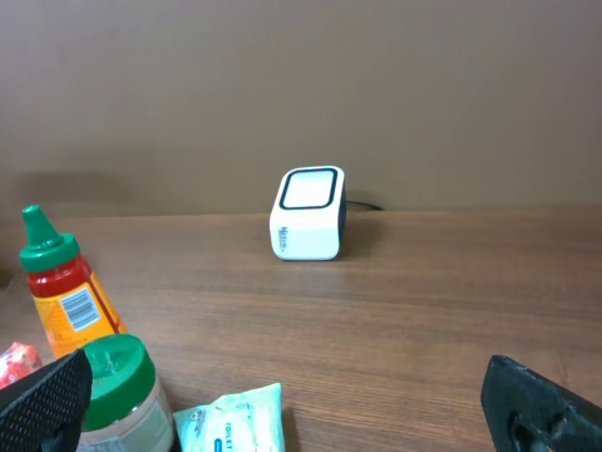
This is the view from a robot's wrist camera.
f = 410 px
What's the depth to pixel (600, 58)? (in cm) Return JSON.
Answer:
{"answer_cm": 47.7}
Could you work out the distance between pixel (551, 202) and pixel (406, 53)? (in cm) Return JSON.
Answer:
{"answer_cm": 28.5}
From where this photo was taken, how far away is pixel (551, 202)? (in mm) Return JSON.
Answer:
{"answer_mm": 568}
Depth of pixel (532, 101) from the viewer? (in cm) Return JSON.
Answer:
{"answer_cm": 51.6}
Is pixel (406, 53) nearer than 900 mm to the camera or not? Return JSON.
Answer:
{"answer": true}
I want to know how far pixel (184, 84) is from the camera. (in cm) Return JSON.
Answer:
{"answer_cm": 63.3}
